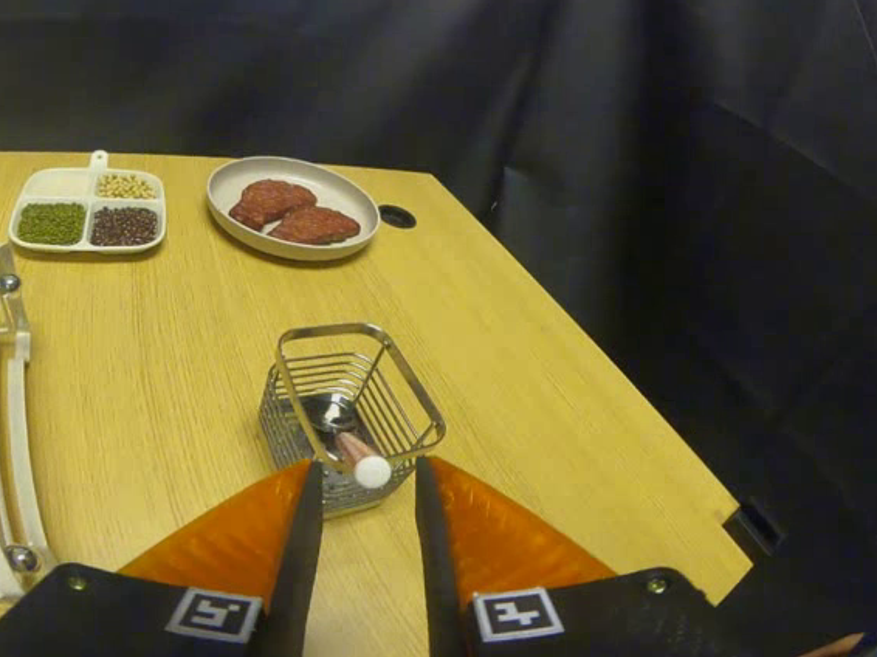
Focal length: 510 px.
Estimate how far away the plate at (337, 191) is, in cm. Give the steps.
Real size ~ 19.7 cm
Opposite edges: (208, 188), (376, 230)
Size in pixels = sqrt((376 - 208)**2 + (230 - 188)**2) = 173 px
Depth = focal length * real size / size in pixels = 510 * 19.7 / 173 = 58.1 cm
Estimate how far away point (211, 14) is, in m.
0.62
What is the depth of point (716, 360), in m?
0.72
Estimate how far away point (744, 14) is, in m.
0.58
